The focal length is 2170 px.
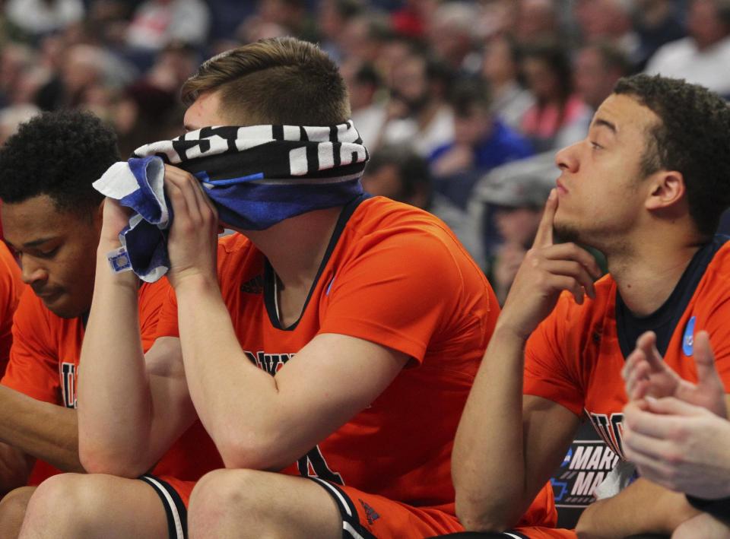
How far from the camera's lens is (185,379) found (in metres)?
5.37

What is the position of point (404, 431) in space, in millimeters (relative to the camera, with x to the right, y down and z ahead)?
(93, 384, 5145)

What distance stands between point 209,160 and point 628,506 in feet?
4.22

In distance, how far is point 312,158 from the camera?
499 cm

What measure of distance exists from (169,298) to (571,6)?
40.9ft

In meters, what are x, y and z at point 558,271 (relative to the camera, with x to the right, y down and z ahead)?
(0.43, 0.01, 4.82)

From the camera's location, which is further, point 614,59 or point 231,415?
point 614,59

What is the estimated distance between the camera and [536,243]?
5012 millimetres

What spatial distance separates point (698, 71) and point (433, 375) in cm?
879

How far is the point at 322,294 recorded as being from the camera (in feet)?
16.8

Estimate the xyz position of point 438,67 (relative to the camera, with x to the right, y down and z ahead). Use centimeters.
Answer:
(57, -157, 1689)

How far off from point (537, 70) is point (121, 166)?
933cm

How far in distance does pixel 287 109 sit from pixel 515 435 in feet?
3.13

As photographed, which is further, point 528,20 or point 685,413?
point 528,20

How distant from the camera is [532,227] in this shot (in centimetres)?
918

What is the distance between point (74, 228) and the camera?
19.0ft

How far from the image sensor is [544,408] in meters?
5.18

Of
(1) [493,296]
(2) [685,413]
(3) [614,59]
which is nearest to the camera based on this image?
(2) [685,413]

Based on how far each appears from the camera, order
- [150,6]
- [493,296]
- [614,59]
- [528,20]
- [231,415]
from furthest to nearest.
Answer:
[150,6]
[528,20]
[614,59]
[493,296]
[231,415]

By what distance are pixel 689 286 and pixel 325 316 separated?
2.74ft

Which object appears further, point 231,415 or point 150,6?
point 150,6

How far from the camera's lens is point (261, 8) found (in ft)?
74.0

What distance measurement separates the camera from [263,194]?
16.4ft
